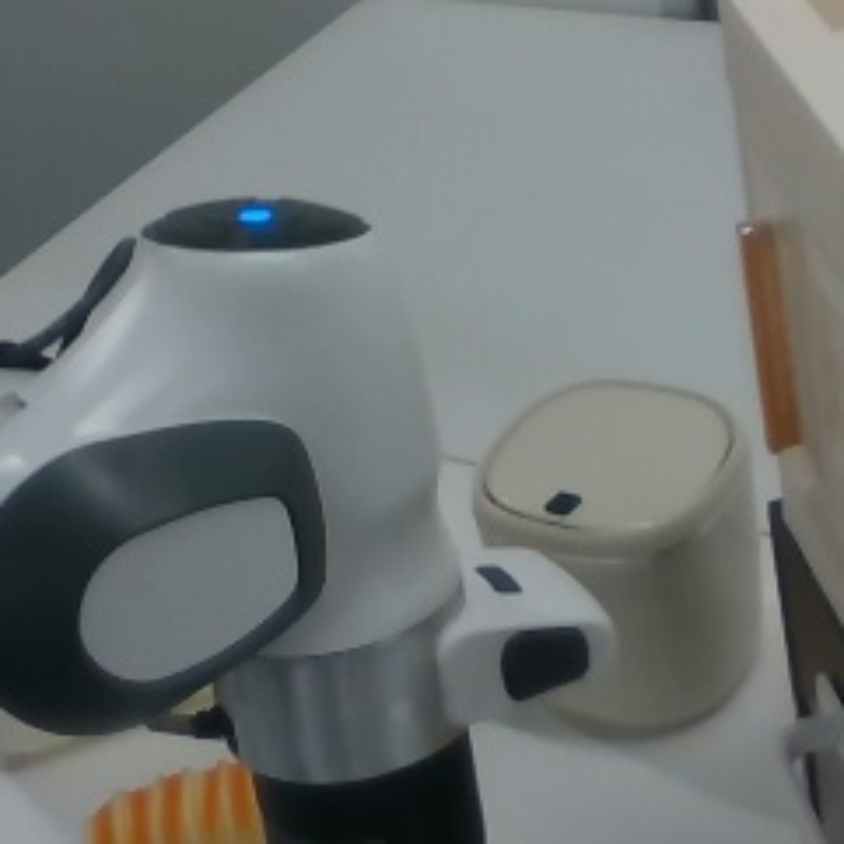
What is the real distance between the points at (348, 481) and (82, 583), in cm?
9.6
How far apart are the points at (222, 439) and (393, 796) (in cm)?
15.0
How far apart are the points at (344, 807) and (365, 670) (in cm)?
5.4
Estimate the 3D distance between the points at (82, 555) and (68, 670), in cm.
3.4
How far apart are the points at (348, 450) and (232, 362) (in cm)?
4.7
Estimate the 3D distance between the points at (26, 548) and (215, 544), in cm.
5.3
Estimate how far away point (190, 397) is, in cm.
60.2
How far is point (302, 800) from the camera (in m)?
0.687
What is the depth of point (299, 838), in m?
0.695
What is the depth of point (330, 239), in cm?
62.1
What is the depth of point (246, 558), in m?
0.599
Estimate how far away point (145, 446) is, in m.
0.591
